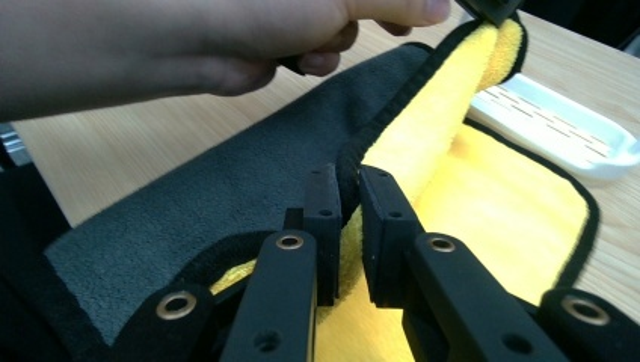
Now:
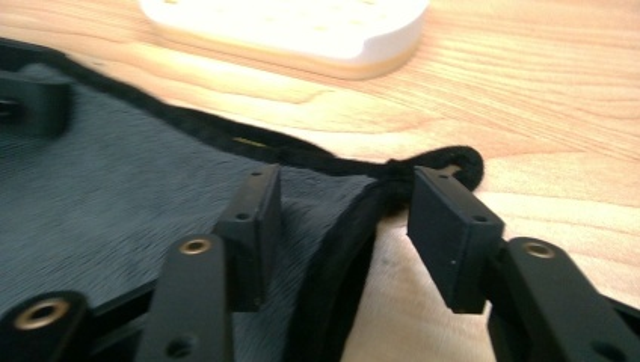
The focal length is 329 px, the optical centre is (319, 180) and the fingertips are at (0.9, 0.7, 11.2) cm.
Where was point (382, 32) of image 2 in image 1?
[613, 163]
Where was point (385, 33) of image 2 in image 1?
[614, 165]
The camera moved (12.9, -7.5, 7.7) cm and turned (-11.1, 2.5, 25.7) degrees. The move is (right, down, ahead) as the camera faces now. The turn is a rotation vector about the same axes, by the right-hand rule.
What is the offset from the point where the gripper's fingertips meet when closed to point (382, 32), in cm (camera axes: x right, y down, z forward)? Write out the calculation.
Match in image 1: (613, 163)
Lens distortion: small
With the camera's turn undone = (613, 163) rotated by (11.1, -2.5, -25.7) degrees = (556, -27)
Parallax in x = 556 - 382 = 174 px
Pixels from centre = 556 - 319 = 237 px
Depth = (focal length × move right - pixels from centre × move ahead) / parallax = (329 × 12.9 - 237 × 7.7) / 174 = (4244.1 - 1824.9) / 174 = 2419.2 / 174 = 13.9 cm
Right of the camera = (x - centre x) × depth / focal length = (382 - 319) × 13.9 / 329 = 2.7 cm
Down from the camera = (y - centre y) × depth / focal length = (32 - 180) × 13.9 / 329 = -6.3 cm
From the fingertips = (right, down, depth) - fingertips = (2.7, -6.3, 13.9) - (0.9, 0.7, 11.2) = (1.8, -7.0, 2.7) cm
Would the fingertips close on that exact spot? no
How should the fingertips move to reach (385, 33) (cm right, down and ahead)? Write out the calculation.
Match in image 1: (614, 165)
Lens distortion: small
With the camera's turn undone = (614, 165) rotated by (11.1, -2.5, -25.7) degrees = (557, -26)
Parallax in x = 557 - 385 = 172 px
Pixels from centre = 557 - 319 = 238 px
Depth = (focal length × move right - pixels from centre × move ahead) / parallax = (329 × 12.9 - 238 × 7.7) / 172 = (4244.1 - 1832.6) / 172 = 2411.5 / 172 = 14.0 cm
Right of the camera = (x - centre x) × depth / focal length = (385 - 319) × 14.0 / 329 = 2.8 cm
Down from the camera = (y - centre y) × depth / focal length = (33 - 180) × 14.0 / 329 = -6.3 cm
From the fingertips = (right, down, depth) - fingertips = (2.8, -6.3, 14.0) - (0.9, 0.7, 11.2) = (1.9, -7.0, 2.8) cm
Would the fingertips close on that exact spot? no
